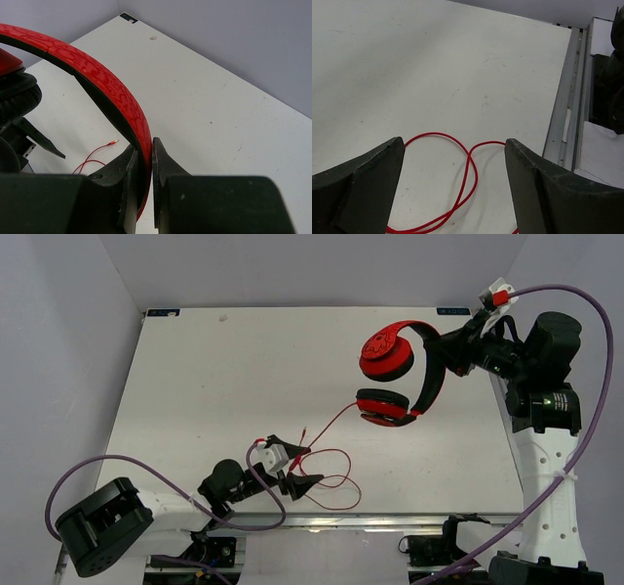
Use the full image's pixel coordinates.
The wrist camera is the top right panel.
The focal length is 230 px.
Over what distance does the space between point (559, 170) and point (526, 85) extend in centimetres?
32.6

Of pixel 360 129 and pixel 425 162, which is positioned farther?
pixel 360 129

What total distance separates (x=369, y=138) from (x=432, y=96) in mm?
117

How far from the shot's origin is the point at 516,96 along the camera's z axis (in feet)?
1.250

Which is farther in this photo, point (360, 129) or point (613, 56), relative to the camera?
point (613, 56)

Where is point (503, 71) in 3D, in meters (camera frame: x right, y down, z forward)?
(0.066, -0.085, 0.425)

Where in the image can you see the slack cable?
(434, 134)

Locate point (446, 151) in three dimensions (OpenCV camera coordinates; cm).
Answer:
(-2.8, 4.6, 29.8)

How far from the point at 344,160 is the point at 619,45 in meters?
0.410

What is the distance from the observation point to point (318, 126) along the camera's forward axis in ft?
1.016

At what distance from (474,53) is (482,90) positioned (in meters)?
0.114

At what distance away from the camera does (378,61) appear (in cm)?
42.0

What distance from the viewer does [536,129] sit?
335 millimetres

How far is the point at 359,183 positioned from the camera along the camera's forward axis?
88 millimetres

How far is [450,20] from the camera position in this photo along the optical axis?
552 mm

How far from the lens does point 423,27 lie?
20.39 inches

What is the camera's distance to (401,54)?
1.440ft

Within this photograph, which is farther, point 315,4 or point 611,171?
point 315,4
